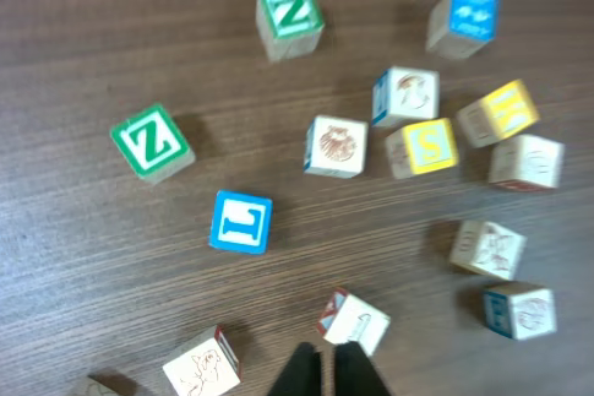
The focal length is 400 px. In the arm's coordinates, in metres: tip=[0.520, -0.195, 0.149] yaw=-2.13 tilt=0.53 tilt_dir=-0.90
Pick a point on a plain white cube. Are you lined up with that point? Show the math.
Plain white cube: at (488, 247)
Going straight down, the gripper lands at: (282, 284)
Error right in the image ≈ 0.125 m
Error up in the image ≈ 0.025 m
Image right, in the arm's axes = (cos(yaw), sin(yaw)) = (cos(-2.13), sin(-2.13)) = (-0.531, -0.848)
Image up, in the arm's axes = (-sin(yaw), cos(yaw)) = (0.848, -0.531)
Move = error right × image right + error up × image up = 0.125 × (-0.531, -0.848) + 0.025 × (0.848, -0.531) = (-0.045, -0.119) m
Goal = tip + move = (0.520, -0.195) + (-0.045, -0.119) = (0.475, -0.314) m
Length of the move = √((-0.045)² + (-0.119)²) = 0.127 m
Lined up (within 0.02 m)? 0.127 ≥ 0.02, so no
